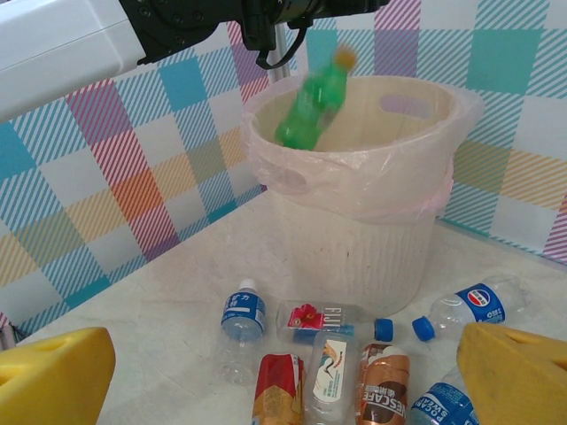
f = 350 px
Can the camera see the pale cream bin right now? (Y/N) Y.
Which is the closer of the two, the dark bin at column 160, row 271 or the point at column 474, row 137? Can't see any dark bin.
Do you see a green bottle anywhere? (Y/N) Y.
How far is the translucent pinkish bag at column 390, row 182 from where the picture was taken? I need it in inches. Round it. 14
